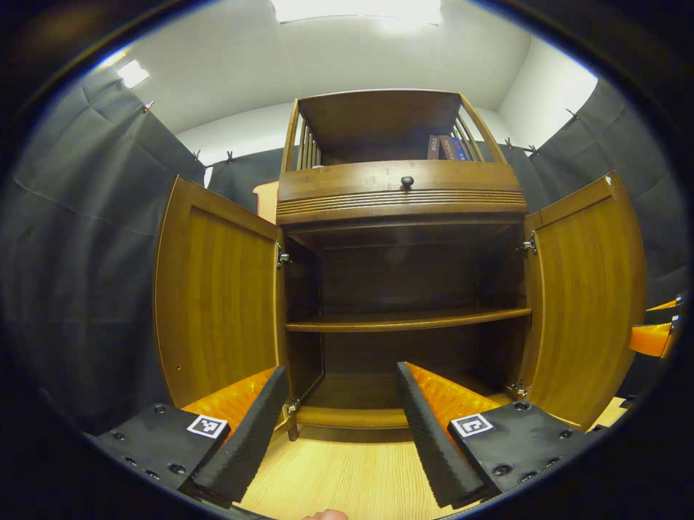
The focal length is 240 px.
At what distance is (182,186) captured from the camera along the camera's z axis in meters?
0.220

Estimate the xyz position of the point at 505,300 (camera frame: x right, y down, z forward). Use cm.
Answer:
(43.2, 12.0, 51.3)

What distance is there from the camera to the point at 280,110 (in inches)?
70.74

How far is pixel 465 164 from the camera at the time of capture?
0.437 meters

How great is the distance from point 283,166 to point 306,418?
0.710m

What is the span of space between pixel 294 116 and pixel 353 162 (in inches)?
13.73

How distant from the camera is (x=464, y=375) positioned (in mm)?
631

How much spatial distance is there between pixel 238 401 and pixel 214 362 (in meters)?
0.215

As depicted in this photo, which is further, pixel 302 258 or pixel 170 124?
pixel 170 124

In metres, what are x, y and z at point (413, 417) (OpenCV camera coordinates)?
(0.036, 0.093, 0.091)

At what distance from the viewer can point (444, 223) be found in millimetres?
434

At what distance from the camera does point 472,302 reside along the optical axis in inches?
28.75

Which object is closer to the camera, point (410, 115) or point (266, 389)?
point (266, 389)

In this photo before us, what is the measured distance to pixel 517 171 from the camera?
3.098ft

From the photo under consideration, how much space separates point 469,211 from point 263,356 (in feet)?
1.670

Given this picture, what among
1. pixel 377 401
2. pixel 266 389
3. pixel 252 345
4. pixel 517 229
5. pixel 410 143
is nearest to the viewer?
pixel 266 389

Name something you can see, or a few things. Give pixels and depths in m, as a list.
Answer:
- brown wooden shoe cabinet (403, 195): 0.444 m

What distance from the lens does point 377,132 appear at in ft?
2.593
